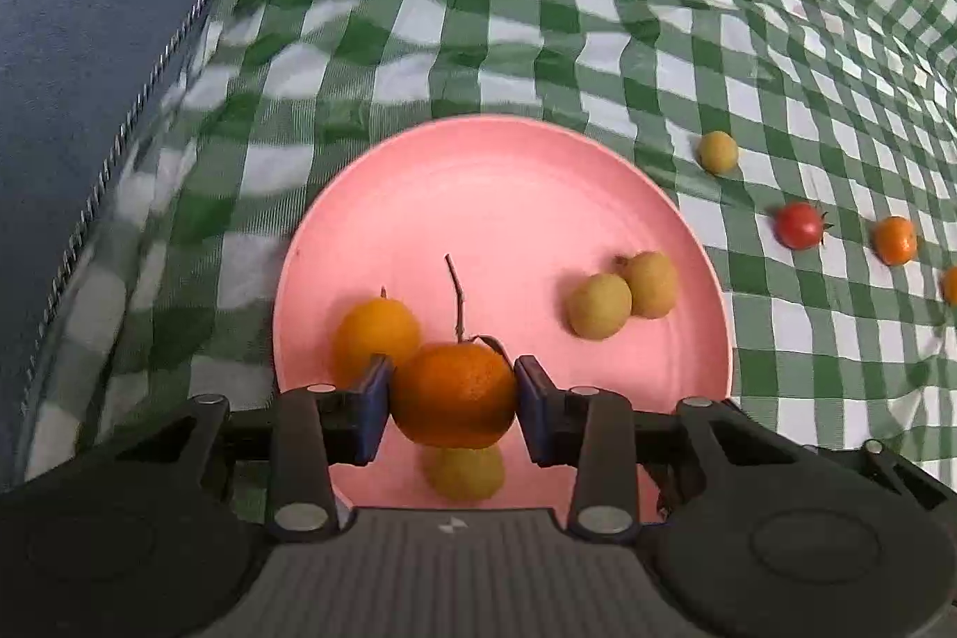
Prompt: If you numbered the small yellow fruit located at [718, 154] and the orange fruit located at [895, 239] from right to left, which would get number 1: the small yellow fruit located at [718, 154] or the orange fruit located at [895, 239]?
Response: the orange fruit

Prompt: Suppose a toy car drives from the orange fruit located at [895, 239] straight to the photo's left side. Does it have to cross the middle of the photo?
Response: yes

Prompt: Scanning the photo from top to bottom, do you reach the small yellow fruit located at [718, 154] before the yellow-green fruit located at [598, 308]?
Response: yes

